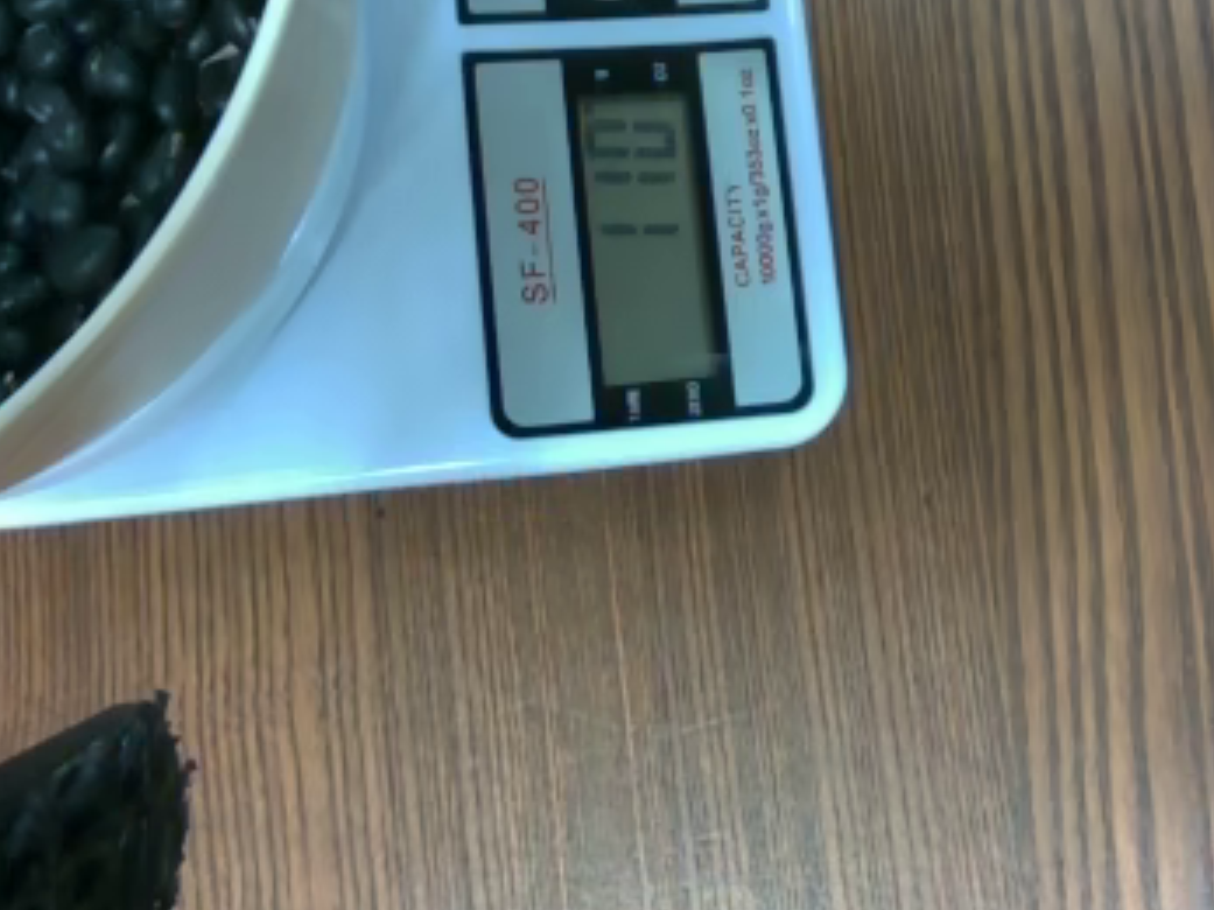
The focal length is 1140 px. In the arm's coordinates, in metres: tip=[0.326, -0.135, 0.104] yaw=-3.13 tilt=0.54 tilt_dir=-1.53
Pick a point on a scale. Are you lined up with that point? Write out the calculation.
Scale: pixel (551, 309)
Going straight down, the gripper lands at: (743, 600)
Gap right in the image ≈ -0.034 m
Gap up in the image ≈ 0.052 m
Image right, in the arm's axes = (cos(yaw), sin(yaw)) = (cos(-3.13), sin(-3.13)) = (-1.000, -0.012)
Image up, in the arm's axes = (-sin(yaw), cos(yaw)) = (0.012, -1.000)
Move = gap right × image right + gap up × image up = -0.034 × (-1.000, -0.012) + 0.052 × (0.012, -1.000) = (0.035, -0.052) m
Goal = tip + move = (0.326, -0.135) + (0.035, -0.052) = (0.361, -0.187) m
Length of the move = √(0.035² + (-0.052)²) = 0.063 m
Lined up (within 0.02 m)? 0.063 ≥ 0.02, so no
